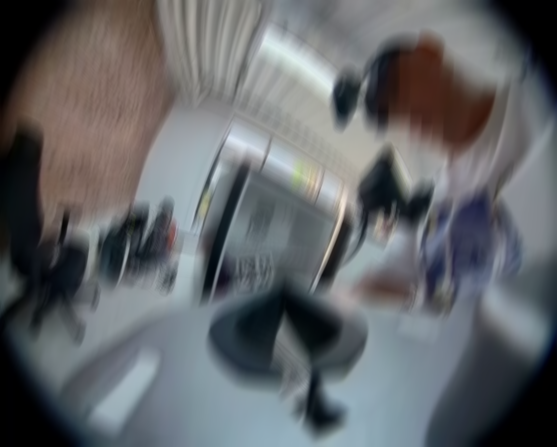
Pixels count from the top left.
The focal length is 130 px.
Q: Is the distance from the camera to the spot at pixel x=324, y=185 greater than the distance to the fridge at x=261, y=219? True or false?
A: true
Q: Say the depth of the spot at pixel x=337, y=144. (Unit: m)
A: 2.31
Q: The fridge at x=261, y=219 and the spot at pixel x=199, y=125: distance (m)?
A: 2.51
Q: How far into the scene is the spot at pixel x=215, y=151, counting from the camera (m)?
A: 2.10
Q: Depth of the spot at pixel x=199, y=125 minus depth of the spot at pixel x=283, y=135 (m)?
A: -0.54
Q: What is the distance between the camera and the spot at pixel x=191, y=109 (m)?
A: 1.68
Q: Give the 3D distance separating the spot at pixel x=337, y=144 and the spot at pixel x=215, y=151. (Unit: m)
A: 2.33
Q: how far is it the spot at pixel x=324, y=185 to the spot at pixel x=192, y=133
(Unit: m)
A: 3.31
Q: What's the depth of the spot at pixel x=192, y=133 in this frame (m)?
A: 1.82
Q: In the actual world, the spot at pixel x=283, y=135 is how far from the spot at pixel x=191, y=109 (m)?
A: 1.80
